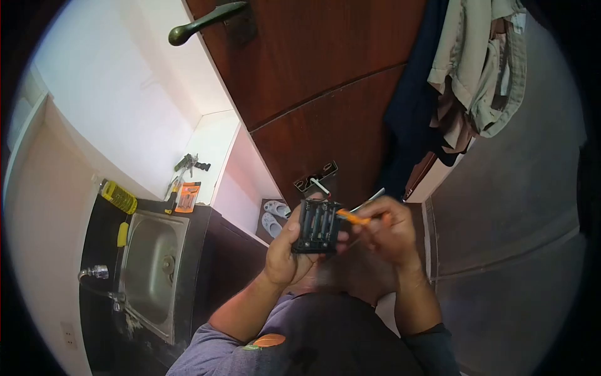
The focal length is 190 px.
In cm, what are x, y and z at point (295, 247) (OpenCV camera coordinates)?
(-0.4, 7.7, 25.6)

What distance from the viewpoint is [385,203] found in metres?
0.228

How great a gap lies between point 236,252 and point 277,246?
0.555 m

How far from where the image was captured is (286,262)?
24.5 cm

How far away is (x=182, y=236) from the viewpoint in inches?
20.11

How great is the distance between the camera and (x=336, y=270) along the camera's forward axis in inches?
44.69

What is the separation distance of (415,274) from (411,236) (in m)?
0.081

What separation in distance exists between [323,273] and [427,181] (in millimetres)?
965

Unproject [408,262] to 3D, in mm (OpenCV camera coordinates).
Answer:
(156, 101, 227)

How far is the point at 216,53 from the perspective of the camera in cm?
10.4

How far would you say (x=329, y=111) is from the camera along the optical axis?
0.217 m

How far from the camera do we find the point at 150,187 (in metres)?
0.568

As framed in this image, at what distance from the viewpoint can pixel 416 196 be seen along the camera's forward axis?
1.237 meters

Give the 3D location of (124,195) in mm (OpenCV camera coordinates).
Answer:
(-679, 21, 522)

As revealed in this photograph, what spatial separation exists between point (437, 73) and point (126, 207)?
99.6cm

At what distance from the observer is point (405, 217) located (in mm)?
228

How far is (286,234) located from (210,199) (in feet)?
1.288
